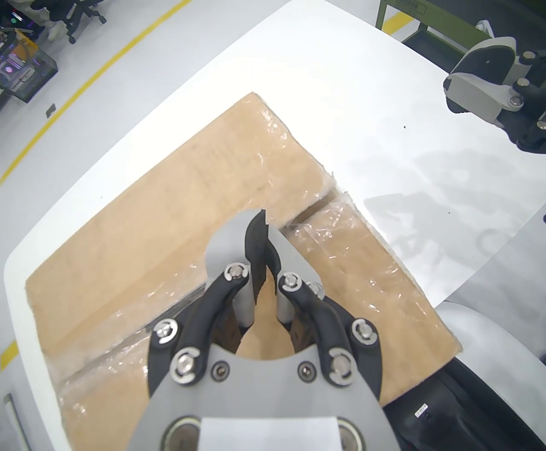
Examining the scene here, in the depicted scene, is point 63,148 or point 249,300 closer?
point 249,300

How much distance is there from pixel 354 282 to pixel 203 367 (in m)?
0.10

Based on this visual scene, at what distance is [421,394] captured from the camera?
0.51m

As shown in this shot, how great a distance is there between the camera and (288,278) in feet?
0.28

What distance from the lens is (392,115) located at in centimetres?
31.3

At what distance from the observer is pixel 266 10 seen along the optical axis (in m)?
1.33

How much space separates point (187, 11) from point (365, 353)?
2.38 meters

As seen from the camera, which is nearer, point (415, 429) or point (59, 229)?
point (59, 229)

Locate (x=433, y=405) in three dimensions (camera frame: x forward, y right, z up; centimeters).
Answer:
(48.7, 44.8, -47.5)

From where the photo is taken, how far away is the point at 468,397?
1.523 feet

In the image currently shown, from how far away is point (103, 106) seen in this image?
4.750ft

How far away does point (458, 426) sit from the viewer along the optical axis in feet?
1.44

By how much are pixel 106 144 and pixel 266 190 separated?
1720mm

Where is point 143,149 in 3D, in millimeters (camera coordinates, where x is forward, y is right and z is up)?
(409, -252, 161)

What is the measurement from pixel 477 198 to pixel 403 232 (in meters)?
0.11

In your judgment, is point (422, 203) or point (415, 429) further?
point (415, 429)

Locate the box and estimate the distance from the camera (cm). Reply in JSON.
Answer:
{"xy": [140, 239], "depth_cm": 16.9}

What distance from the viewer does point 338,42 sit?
36.4 cm
